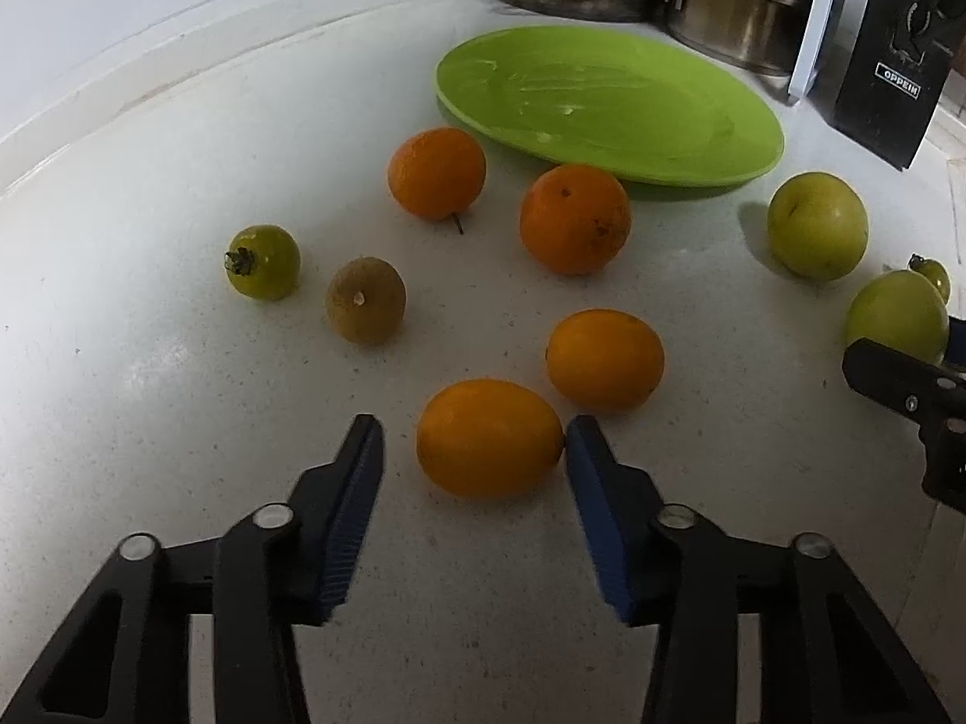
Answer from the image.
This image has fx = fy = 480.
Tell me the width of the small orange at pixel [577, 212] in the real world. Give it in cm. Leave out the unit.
4.0
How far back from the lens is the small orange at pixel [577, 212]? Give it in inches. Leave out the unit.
6.3
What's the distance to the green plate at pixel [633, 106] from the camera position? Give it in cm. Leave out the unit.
27.3
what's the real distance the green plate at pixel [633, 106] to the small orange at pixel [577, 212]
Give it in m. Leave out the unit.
0.160
